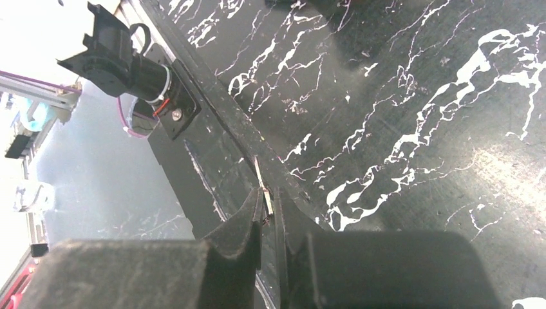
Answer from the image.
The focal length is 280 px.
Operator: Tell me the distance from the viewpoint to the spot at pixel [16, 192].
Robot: 582 mm
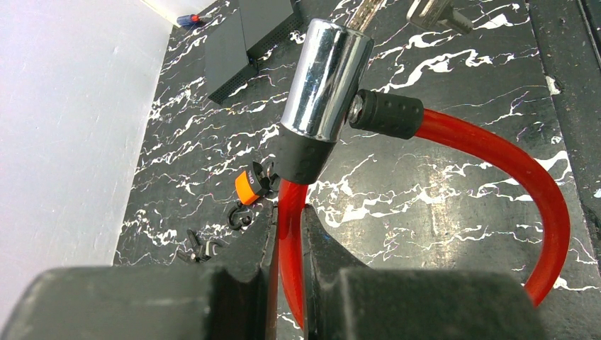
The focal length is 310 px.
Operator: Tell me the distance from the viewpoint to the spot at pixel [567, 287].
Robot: 211 mm
